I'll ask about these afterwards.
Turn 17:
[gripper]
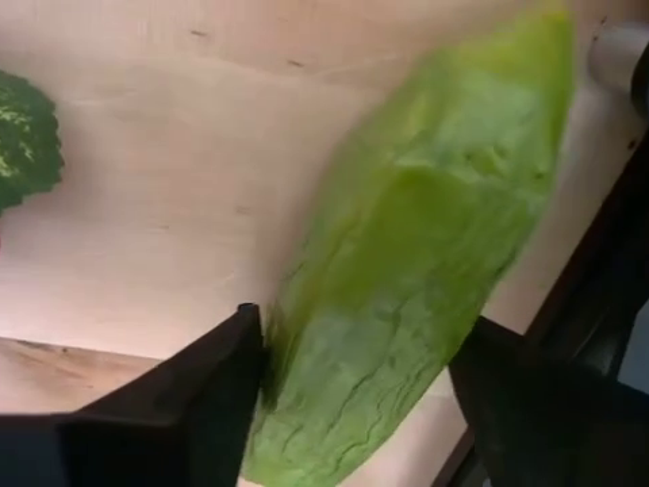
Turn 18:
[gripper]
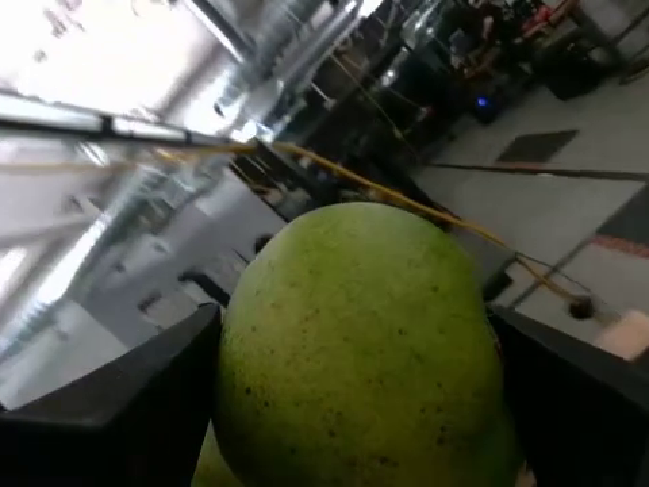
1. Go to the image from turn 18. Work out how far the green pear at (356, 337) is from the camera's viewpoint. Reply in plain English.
The distance between the lens and the green pear at (356, 337) is 0.078 m.
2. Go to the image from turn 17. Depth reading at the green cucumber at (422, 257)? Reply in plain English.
The estimated depth of the green cucumber at (422, 257) from the camera is 0.077 m.
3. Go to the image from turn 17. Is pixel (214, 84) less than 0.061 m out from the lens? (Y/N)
N
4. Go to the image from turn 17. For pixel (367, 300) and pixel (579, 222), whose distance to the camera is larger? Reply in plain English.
Between pixel (367, 300) and pixel (579, 222), the object deeper in the scene is pixel (579, 222).
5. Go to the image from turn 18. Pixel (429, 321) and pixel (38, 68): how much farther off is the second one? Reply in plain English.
From the camera, pixel (38, 68) is more distant than pixel (429, 321) by 2.303 m.
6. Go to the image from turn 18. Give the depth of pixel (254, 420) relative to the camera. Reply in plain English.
Along the camera's viewing axis, pixel (254, 420) is 0.078 m out.
